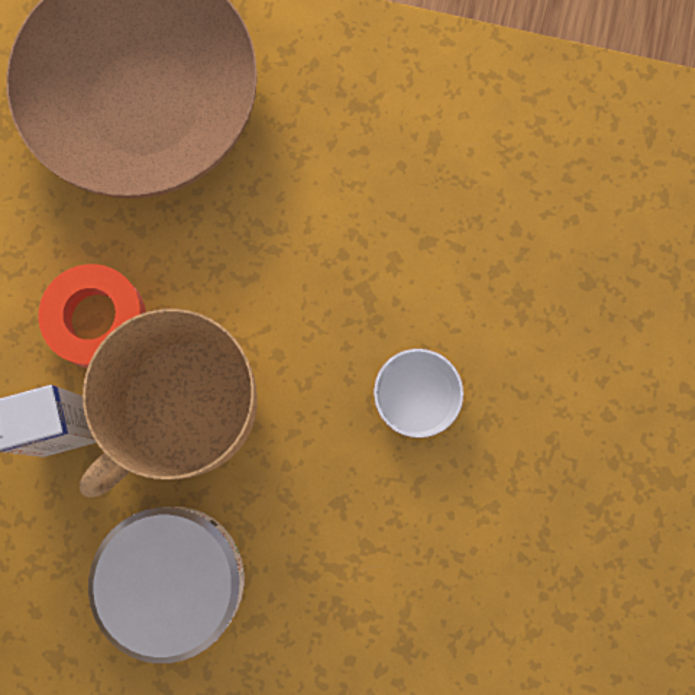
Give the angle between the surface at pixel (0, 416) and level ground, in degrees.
0 degrees.
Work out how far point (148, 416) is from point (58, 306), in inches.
3.4 in.
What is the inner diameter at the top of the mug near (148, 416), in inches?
3.5 in.
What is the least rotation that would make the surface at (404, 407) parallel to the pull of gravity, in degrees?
90 degrees.
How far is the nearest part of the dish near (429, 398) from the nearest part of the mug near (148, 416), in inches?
2.7 in.
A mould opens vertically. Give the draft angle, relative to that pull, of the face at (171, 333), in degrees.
5 degrees.
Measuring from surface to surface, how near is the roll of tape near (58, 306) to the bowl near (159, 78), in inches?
1.6 in.
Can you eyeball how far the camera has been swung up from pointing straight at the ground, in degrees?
9 degrees.
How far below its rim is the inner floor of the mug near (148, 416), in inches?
2.8 in.
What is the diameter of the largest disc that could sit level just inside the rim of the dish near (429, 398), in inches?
1.9 in.
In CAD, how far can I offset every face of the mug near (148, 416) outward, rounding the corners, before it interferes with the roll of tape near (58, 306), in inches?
0.3 in.
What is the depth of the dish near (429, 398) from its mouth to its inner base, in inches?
0.6 in.
